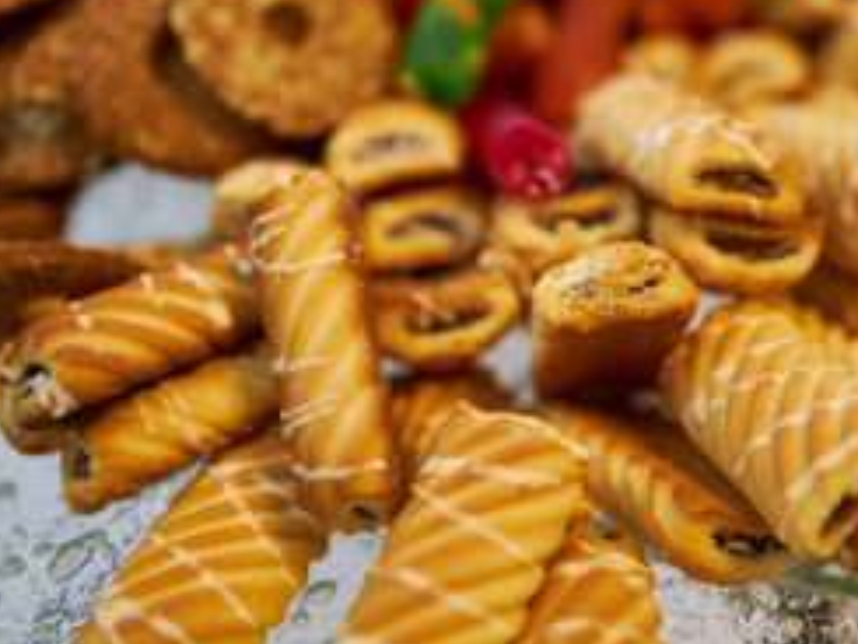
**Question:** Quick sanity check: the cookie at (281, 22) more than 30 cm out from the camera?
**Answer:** Yes

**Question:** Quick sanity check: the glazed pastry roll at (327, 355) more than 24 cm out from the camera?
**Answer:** Yes

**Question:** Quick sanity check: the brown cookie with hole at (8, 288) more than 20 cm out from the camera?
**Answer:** Yes

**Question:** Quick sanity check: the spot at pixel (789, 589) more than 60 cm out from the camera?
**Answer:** No

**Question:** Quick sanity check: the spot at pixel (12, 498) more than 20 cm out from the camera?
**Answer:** Yes

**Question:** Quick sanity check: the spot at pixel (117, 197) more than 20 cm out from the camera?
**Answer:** Yes

